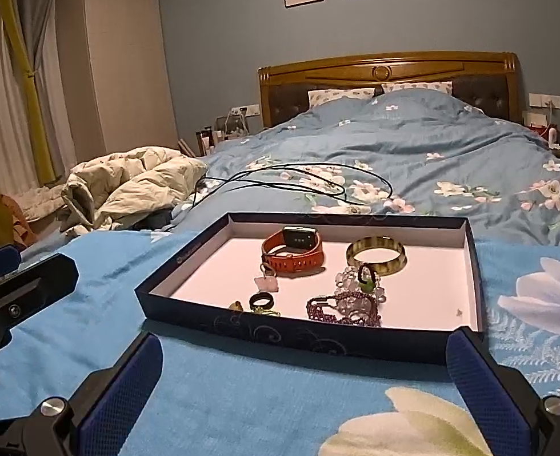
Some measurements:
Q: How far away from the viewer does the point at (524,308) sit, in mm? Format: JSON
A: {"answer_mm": 238}
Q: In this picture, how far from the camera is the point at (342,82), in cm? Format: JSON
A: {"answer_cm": 220.4}
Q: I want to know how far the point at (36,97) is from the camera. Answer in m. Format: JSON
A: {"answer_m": 2.028}
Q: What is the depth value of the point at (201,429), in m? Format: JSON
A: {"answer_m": 0.195}
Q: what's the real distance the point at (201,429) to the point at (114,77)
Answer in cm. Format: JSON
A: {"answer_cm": 279.8}
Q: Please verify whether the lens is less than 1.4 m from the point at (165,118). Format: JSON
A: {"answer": false}
